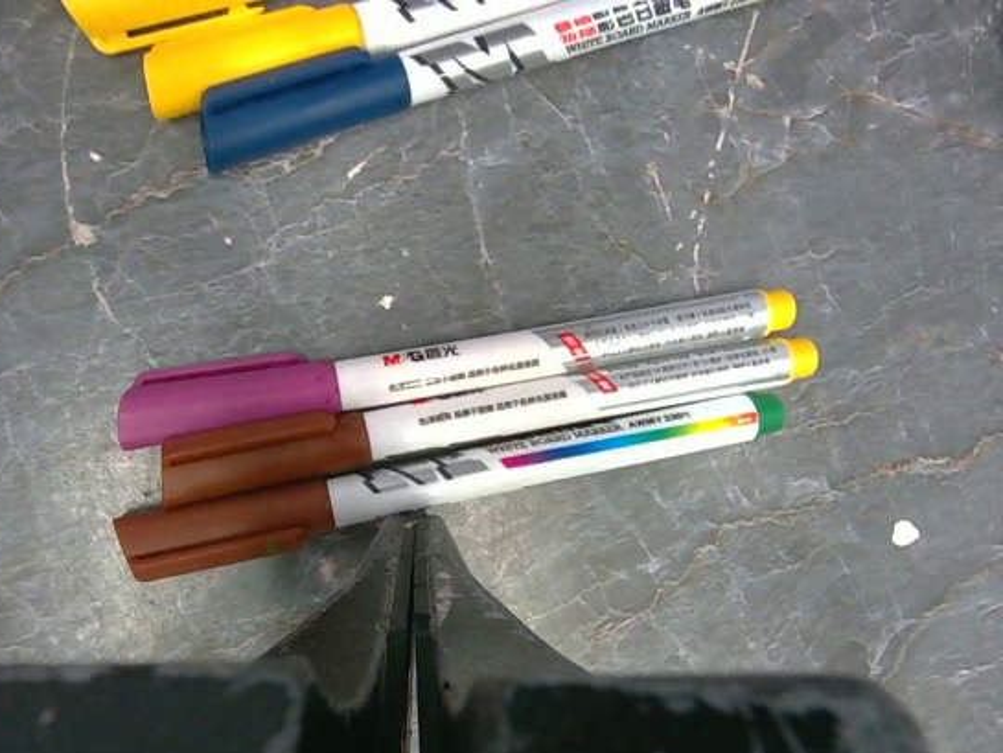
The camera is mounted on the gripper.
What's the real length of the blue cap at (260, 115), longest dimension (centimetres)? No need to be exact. Approximately 4 cm.
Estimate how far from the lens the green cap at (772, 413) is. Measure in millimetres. Approximately 157 mm.
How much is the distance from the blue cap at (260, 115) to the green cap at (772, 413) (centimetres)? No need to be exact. Approximately 12 cm.
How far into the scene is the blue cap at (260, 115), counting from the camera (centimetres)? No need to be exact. Approximately 13 cm.
